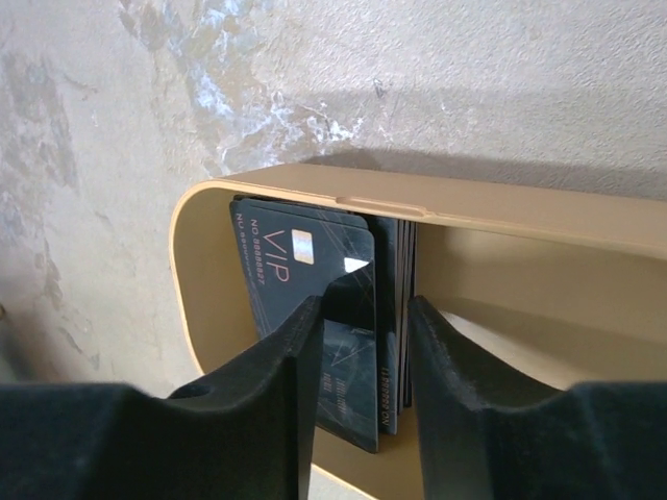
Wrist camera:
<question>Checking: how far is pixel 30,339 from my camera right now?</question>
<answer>Looks like 49.4 centimetres.</answer>
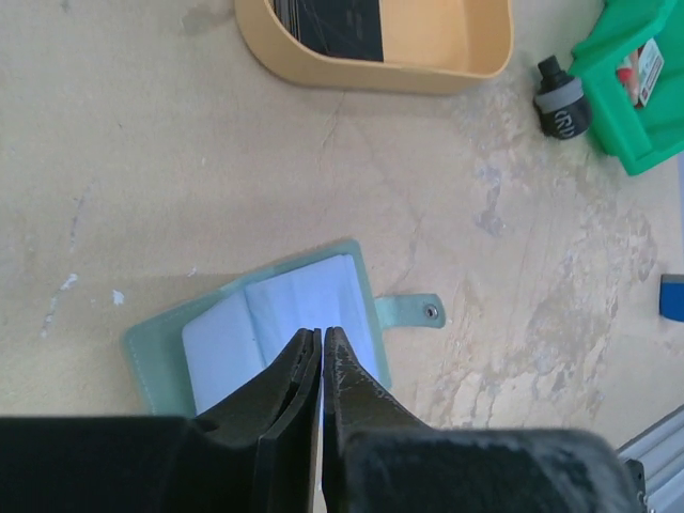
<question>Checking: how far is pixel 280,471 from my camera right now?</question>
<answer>Looks like 6.1 centimetres.</answer>
